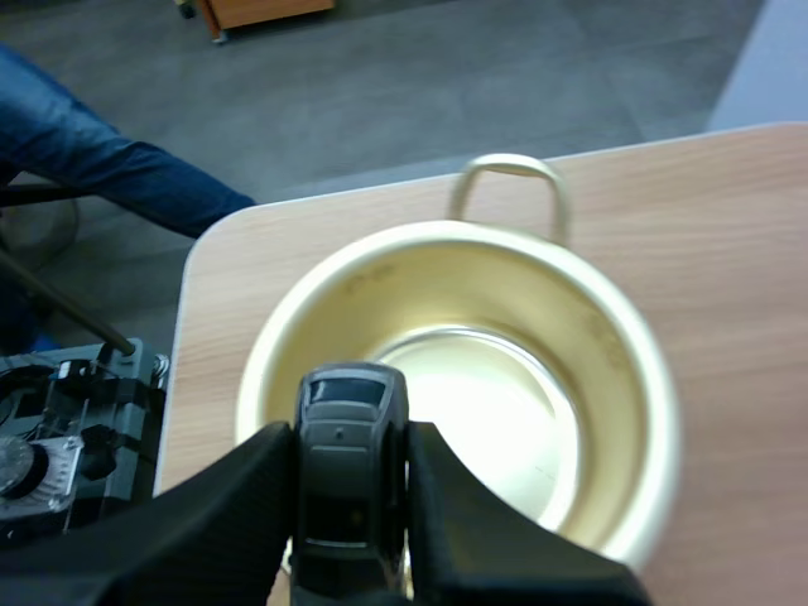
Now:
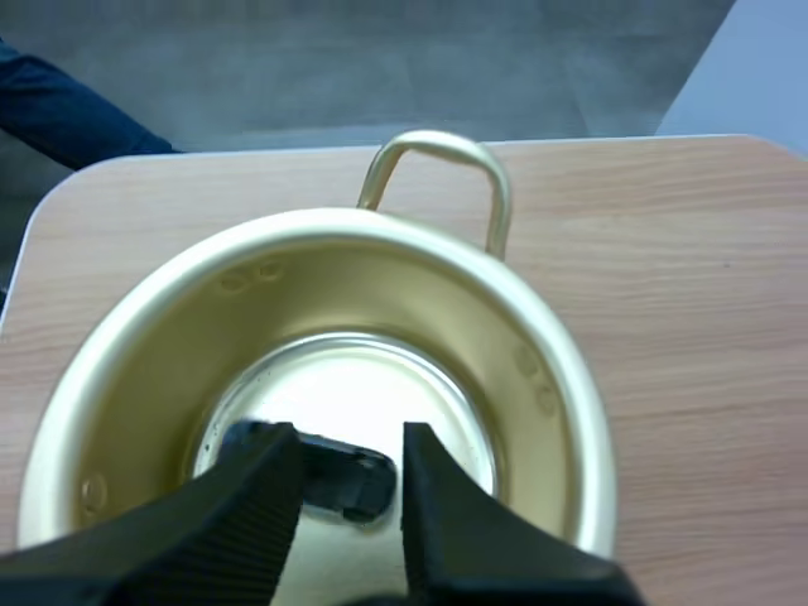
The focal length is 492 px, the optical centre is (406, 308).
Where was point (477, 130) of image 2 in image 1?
[533, 149]
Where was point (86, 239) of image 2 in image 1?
[229, 272]
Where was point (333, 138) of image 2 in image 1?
[396, 175]
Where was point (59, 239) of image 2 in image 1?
[209, 274]
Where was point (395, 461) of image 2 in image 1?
[494, 423]
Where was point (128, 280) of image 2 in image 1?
[264, 301]
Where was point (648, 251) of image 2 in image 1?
[702, 235]
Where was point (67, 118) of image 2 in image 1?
[168, 187]
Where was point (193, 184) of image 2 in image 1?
[305, 222]
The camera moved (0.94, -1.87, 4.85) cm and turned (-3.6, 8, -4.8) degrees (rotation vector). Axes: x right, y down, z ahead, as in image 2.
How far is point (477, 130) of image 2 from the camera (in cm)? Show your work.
In image 1: (533, 149)
Lens distortion: small
Without the rotation = (533, 149) rotated by (3.6, -8, 4.8) degrees = (478, 127)
Shift in y = 127 - 130 = -3 px, too small to triangulate
Estimated depth ≈ 136.1 cm
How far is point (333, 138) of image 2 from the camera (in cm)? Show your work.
In image 1: (396, 175)
Lens distortion: small
Without the rotation = (396, 175) rotated by (3.6, -8, 4.8) degrees = (339, 136)
Shift in x = 339 - 333 = 6 px, too small to triangulate
Estimated depth ≈ 133.2 cm
